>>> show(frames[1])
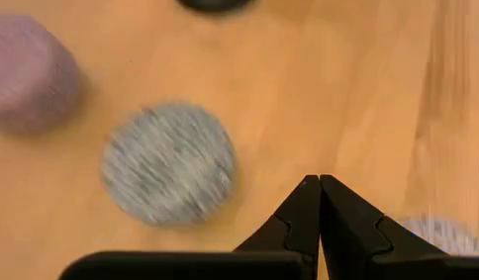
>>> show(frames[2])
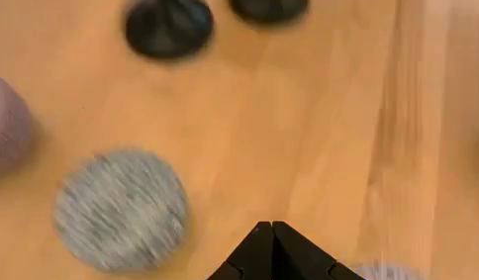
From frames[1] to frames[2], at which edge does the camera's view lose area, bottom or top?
bottom
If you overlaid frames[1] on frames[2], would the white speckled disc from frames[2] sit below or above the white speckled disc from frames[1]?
below
